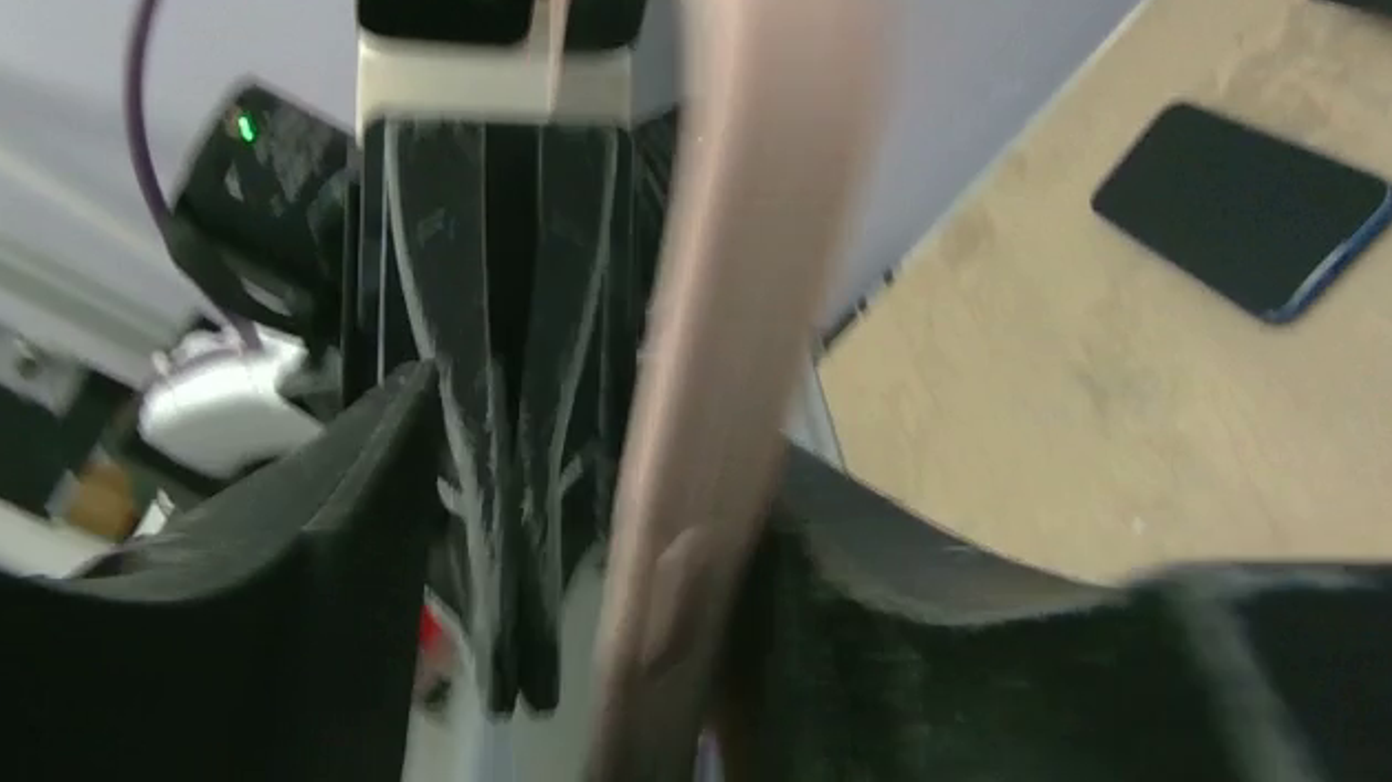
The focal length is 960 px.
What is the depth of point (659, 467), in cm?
8.1
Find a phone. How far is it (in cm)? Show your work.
Position in the image: (1253, 213)
Opposite edges: (1198, 280), (1285, 142)
Apparent size = √((1285 - 1198)² + (280 - 142)²) = 163 px
True size ≈ 7.2 cm
Distance = focal length · true size / apparent size = 960 · 7.2 / 163 = 42.4 cm
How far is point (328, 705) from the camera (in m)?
0.08
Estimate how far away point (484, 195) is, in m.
0.21
